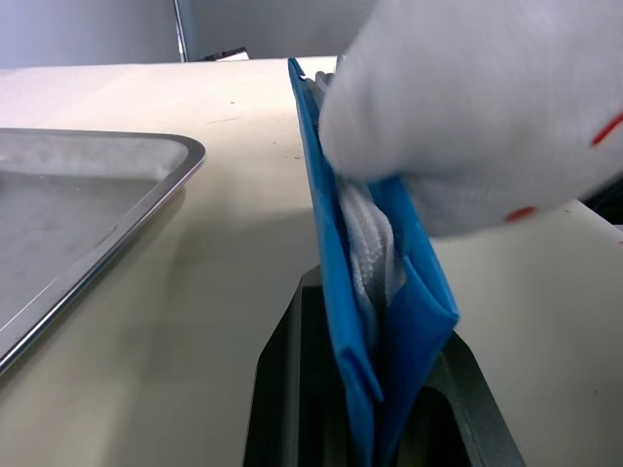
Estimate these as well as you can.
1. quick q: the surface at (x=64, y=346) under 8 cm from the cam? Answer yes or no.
No.
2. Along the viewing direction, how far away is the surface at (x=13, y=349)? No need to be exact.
Approximately 12 cm.
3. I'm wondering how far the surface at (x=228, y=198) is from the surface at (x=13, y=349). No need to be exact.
Approximately 14 cm.
